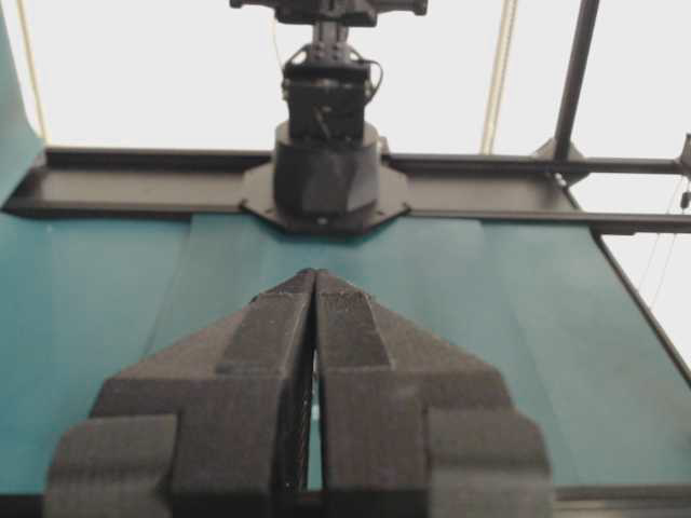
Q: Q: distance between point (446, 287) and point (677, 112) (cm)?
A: roughly 62.2 cm
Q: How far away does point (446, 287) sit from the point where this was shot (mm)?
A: roughly 609 mm
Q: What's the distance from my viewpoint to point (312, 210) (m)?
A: roughly 0.675 m
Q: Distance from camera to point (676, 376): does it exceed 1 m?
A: no
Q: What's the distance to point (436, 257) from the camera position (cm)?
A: roughly 65.2 cm
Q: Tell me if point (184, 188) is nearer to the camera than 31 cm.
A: no
